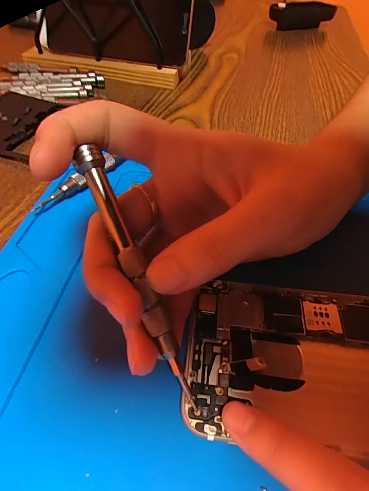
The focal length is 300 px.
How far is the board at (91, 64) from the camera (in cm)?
30.9
